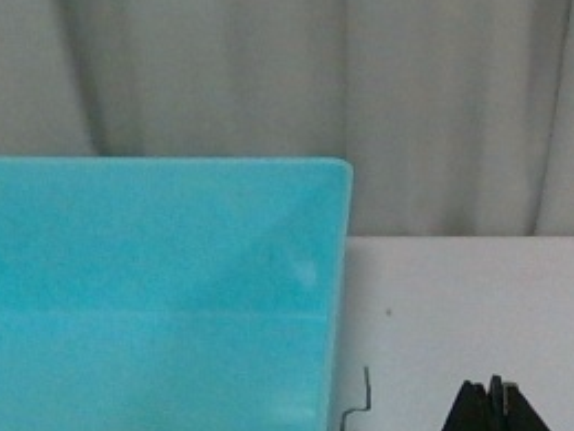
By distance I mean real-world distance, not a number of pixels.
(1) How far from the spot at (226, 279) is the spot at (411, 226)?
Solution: 5.7 inches
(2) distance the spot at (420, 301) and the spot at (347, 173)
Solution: 4.6 inches
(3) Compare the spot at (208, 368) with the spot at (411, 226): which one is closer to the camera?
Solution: the spot at (208, 368)
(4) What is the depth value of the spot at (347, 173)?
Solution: 18.5 inches
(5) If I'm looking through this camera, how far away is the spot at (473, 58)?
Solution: 20.4 inches
